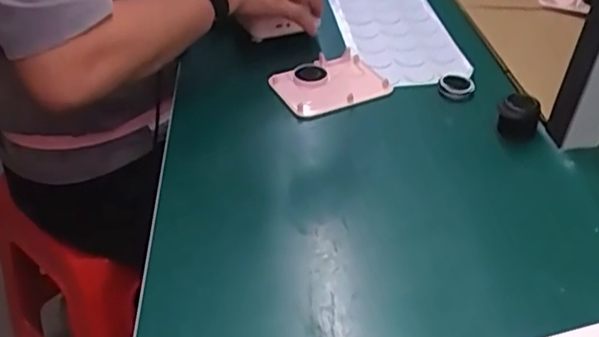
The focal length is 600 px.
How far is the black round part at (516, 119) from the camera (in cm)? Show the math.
Opposite edges: (518, 93), (518, 140)
Real size ~ 5.0 cm
Size in the image = 140 - 93 = 47 px
Depth = focal length * real size / size in the image = 600 * 5.0 / 47 = 63.8 cm
